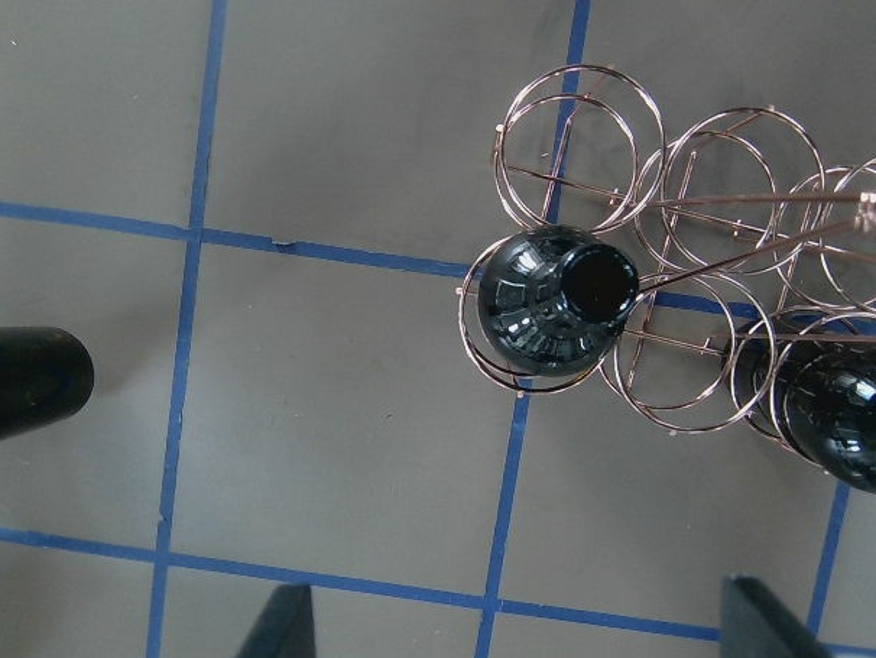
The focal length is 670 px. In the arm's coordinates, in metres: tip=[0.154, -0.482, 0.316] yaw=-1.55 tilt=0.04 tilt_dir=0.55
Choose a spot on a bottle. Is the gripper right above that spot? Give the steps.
Bottle: pixel (557, 289)
Going straight down, the gripper lands at: (490, 404)
Error right in the picture ≈ 0.018 m
Error up in the picture ≈ 0.075 m
Picture right, in the arm's axes = (cos(yaw), sin(yaw)) = (cos(-1.55), sin(-1.55)) = (0.021, -1.000)
Picture up, in the arm's axes = (-sin(yaw), cos(yaw)) = (1.000, 0.021)
Move = error right × picture right + error up × picture up = 0.018 × (0.021, -1.000) + 0.075 × (1.000, 0.021) = (0.075, -0.016) m
Target = tip + move = (0.154, -0.482) + (0.075, -0.016) = (0.229, -0.498) m
Length of the move = √(0.075² + (-0.016)²) = 0.077 m
Lined up (within 0.02 m)? 0.077 ≥ 0.02, so no
